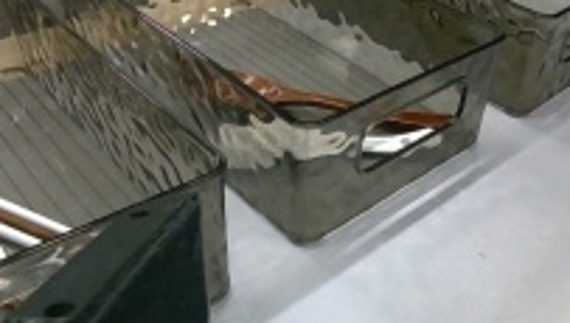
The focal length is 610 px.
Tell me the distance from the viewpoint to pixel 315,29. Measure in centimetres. about 47.7 centimetres
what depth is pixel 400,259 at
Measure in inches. about 12.0 inches
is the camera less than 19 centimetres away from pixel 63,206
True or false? false
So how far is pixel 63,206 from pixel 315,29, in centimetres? about 23.3 centimetres
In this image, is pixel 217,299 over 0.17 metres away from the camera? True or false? true
